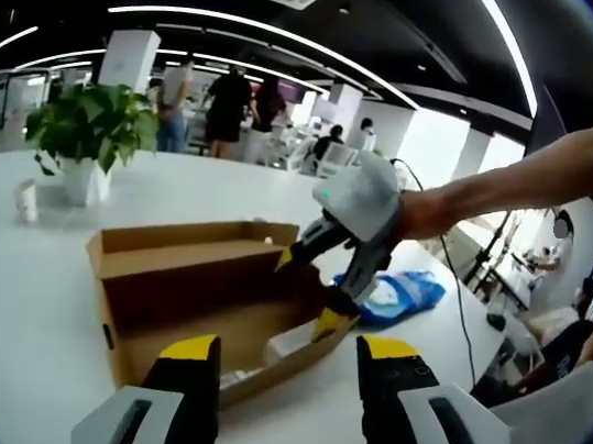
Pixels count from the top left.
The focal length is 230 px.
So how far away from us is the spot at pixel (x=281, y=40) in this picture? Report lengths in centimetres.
Approximately 399.4 centimetres.

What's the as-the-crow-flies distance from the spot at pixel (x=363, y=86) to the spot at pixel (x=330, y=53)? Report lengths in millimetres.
The distance is about 1940 millimetres.

